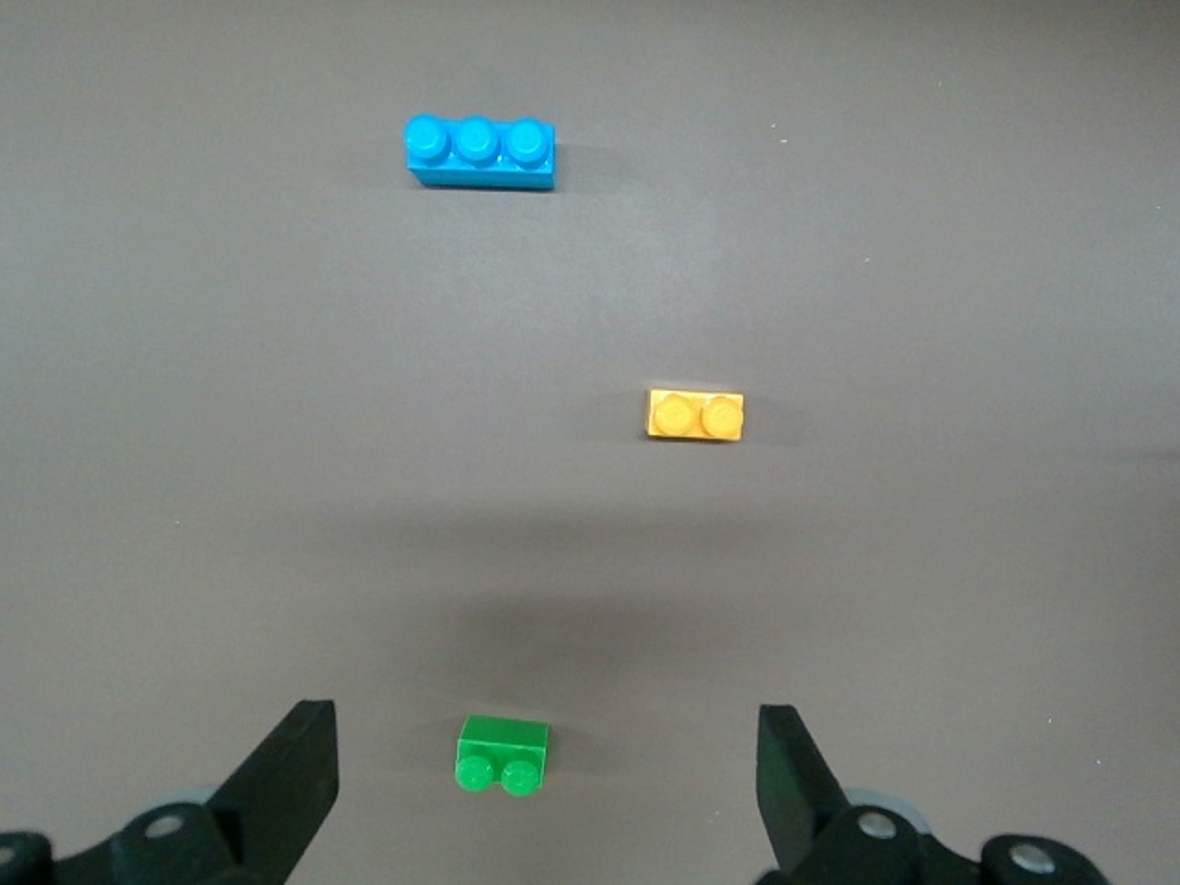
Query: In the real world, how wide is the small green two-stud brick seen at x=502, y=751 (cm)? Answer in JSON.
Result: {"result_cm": 6.1}
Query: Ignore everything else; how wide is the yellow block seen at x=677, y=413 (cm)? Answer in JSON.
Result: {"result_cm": 3.1}
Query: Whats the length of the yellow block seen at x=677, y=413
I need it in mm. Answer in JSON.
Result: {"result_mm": 62}
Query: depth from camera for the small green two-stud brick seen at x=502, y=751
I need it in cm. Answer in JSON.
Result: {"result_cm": 50.1}
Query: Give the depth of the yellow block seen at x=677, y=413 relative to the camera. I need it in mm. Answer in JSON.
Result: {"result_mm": 471}
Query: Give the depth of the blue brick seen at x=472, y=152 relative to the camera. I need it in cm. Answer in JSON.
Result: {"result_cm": 45.0}
